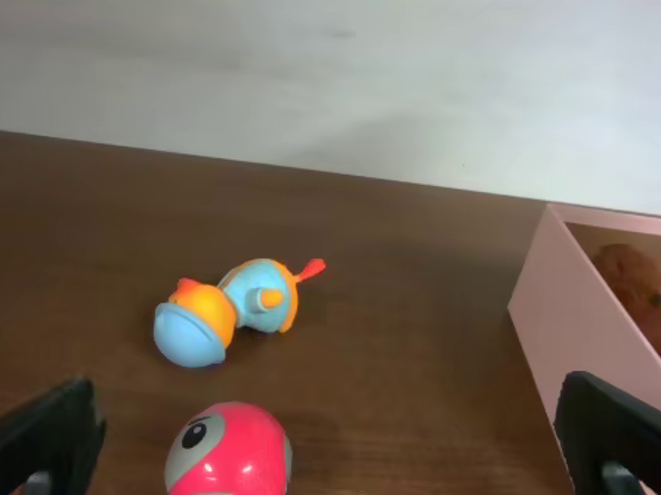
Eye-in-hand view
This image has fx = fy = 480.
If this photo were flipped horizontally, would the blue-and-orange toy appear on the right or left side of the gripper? right
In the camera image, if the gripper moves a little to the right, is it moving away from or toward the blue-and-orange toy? away from
